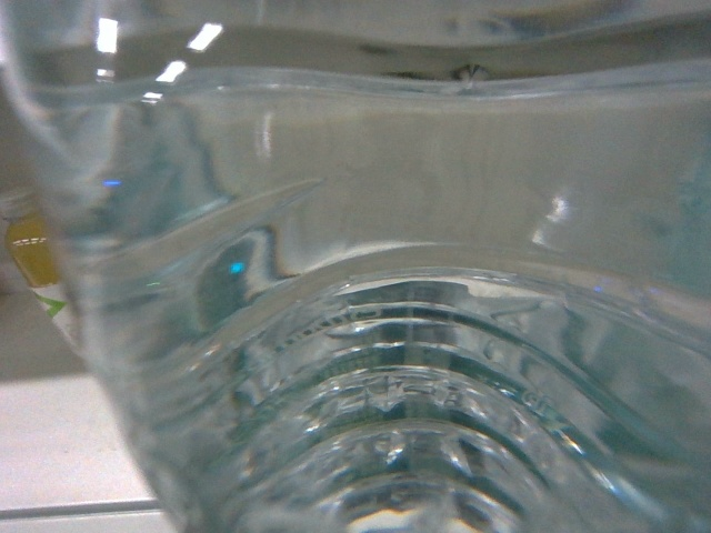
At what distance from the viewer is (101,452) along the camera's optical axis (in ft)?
1.156

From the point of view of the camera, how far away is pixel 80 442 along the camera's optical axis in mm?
364

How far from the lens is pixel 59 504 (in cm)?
31.8

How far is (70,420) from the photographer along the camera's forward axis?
15.31 inches

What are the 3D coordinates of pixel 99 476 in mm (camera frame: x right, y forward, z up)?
(-204, 332, -155)

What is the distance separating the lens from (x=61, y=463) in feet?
1.144

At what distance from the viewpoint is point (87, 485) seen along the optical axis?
32.7 cm

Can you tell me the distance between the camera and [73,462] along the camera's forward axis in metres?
0.348

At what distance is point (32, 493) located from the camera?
12.94 inches

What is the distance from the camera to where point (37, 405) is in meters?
0.412
